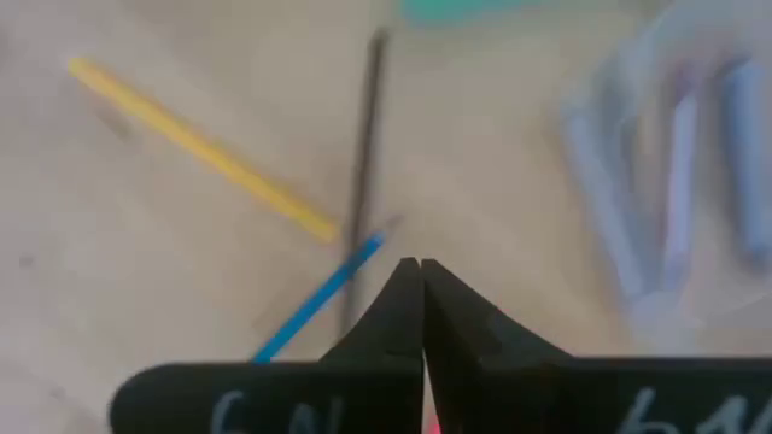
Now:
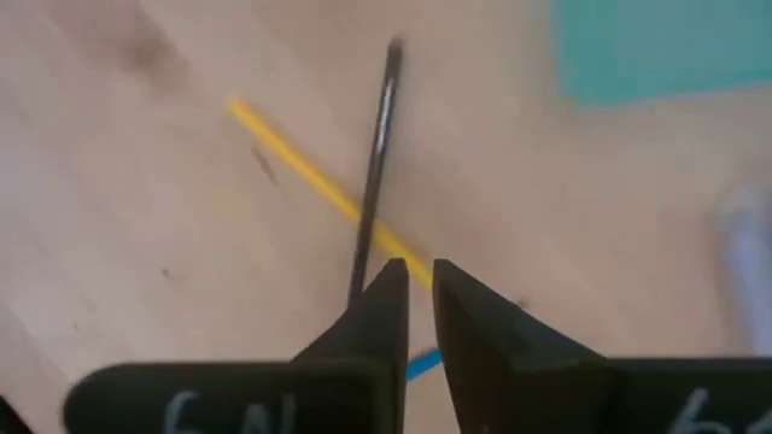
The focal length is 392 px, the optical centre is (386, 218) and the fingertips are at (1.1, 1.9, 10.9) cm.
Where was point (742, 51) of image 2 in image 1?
out of view
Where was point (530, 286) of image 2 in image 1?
[402, 204]
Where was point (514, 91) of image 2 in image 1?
[356, 19]
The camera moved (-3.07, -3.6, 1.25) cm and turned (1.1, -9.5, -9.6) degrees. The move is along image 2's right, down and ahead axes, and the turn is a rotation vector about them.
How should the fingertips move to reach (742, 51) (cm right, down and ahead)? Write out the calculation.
In image 1: out of view, so can't triangulate
Depth ≈ 19.7 cm
Right of the camera ≈ 18.1 cm
Down from the camera ≈ -8.5 cm
Offset = (right, down, depth) − fingertips = (18.1, -8.5, 19.7) − (1.1, 1.9, 10.9) = (17.0, -10.4, 8.8) cm
If I closed now, would that point be between the fingertips? no
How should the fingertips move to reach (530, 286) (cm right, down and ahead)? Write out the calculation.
In image 1: (402, 204)
Lens distortion: small
With the camera's turn undone = (402, 204) rotated by (-1.1, 9.5, 9.6) degrees = (469, 220)
Shift in y = 220 − 286 = -66 px
Pixels from centre = 220 − 218 = 2 px
Depth = (focal length × move down − pixels from centre × move ahead) / shift = (392 × (-3.6) − 2 × 1.25) / (-66) = (-1411.2 − 2.5) / (-66) = -1413.7 / (-66) = 21.4 cm
Right of the camera = (x − centre x) × depth / focal length = (530 − 386) × 21.4 / 392 = 7.9 cm
Down from the camera = (y − centre y) × depth / focal length = (286 − 218) × 21.4 / 392 = 3.7 cm
Offset = (right, down, depth) − fingertips = (7.9, 3.7, 21.4) − (1.1, 1.9, 10.9) = (6.8, 1.8, 10.5) cm
If I closed now, would that point be between the fingertips? no
